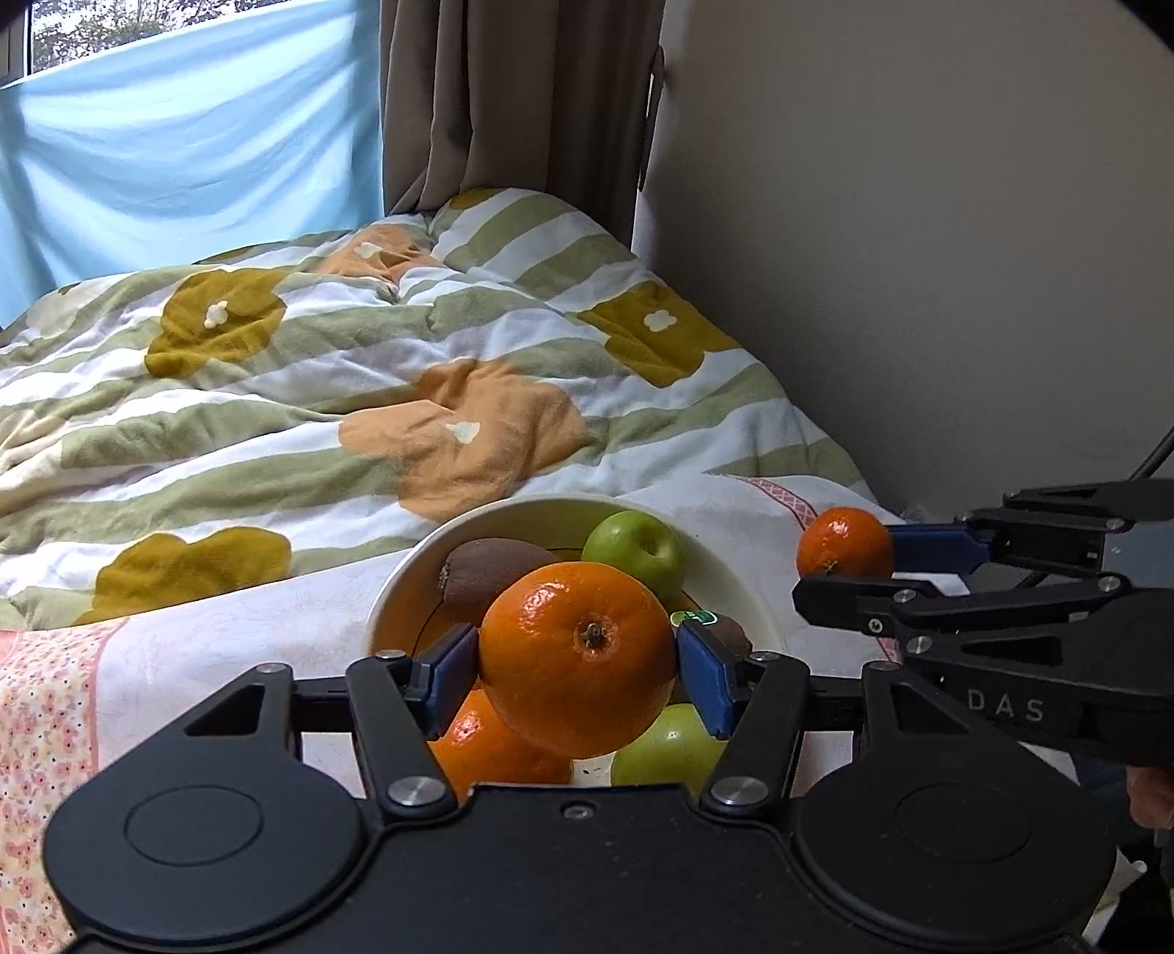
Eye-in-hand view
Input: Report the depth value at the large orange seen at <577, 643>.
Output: 138 mm
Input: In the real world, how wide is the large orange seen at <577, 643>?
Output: 55 mm
